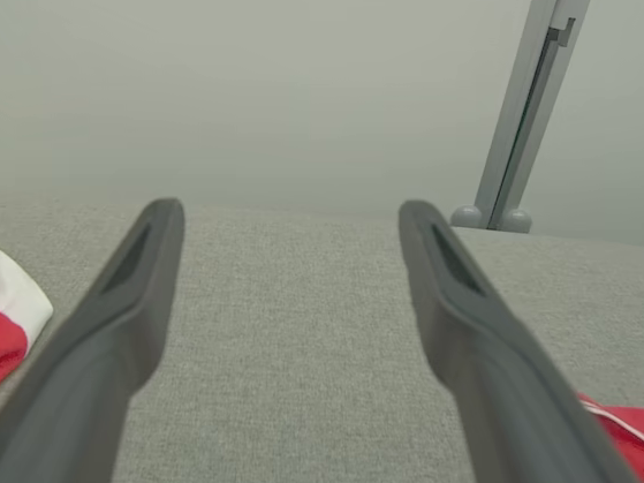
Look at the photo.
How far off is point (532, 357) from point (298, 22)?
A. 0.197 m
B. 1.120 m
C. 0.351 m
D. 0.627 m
D
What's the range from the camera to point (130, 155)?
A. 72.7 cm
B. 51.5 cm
A
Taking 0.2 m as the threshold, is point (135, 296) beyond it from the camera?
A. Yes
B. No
B
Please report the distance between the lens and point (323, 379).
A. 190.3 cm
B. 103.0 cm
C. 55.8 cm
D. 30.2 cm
D
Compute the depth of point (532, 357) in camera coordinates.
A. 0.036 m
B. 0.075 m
B
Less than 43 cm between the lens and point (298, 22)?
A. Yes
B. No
B
